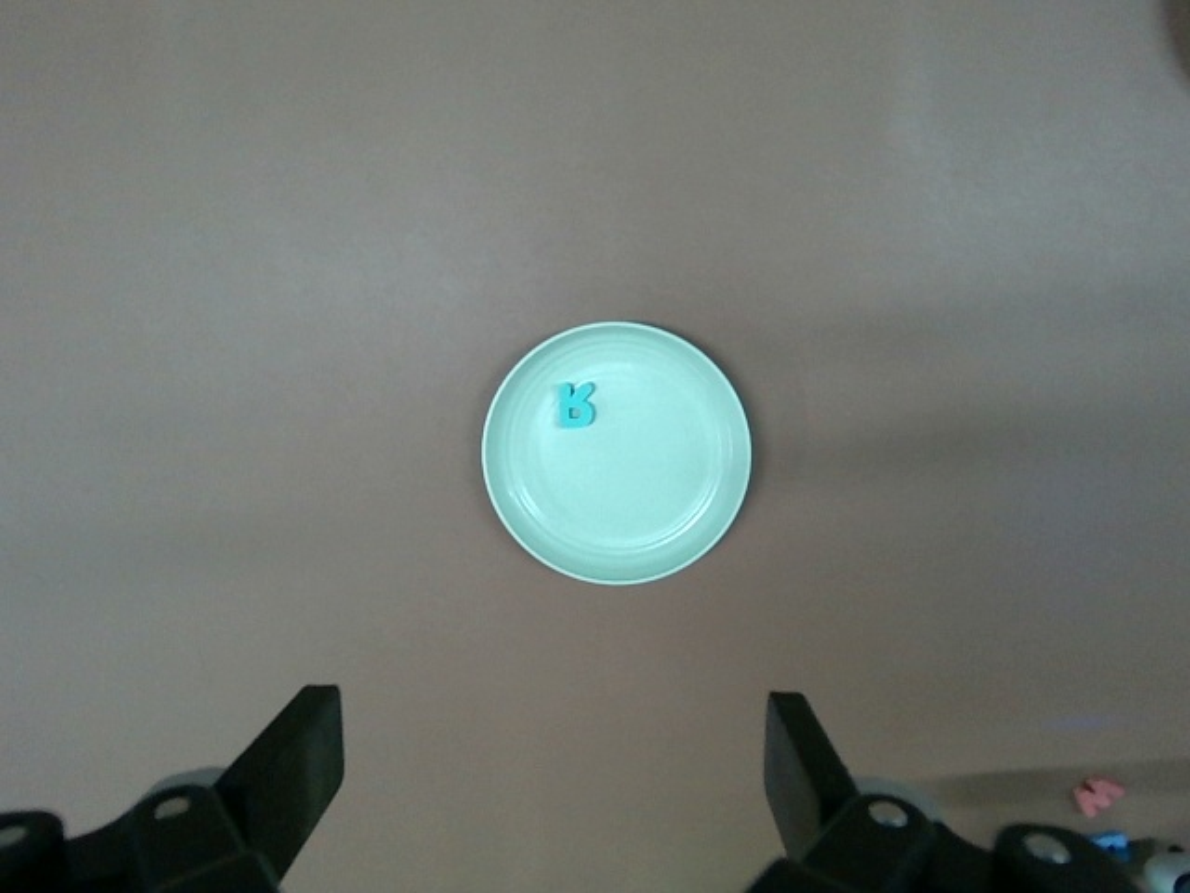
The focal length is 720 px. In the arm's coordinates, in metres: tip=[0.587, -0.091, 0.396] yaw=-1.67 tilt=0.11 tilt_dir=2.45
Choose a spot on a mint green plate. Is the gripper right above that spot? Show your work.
Mint green plate: at (618, 475)
Going straight down, the gripper lands at: (618, 443)
Gap right in the picture ≈ -0.001 m
Gap up in the picture ≈ -0.024 m
Picture right, in the arm's axes = (cos(yaw), sin(yaw)) = (cos(-1.67), sin(-1.67)) = (-0.099, -0.995)
Picture up, in the arm's axes = (-sin(yaw), cos(yaw)) = (0.995, -0.099)
Move = gap right × picture right + gap up × picture up = -0.001 × (-0.099, -0.995) + (-0.024) × (0.995, -0.099) = (-0.024, 0.003) m
New position = tip + move = (0.587, -0.091) + (-0.024, 0.003) = (0.563, -0.088) m
Length of the move = √((-0.024)² + 0.003²) = 0.024 m
Lined up (within 0.02 m)? 0.024 ≥ 0.02, so no
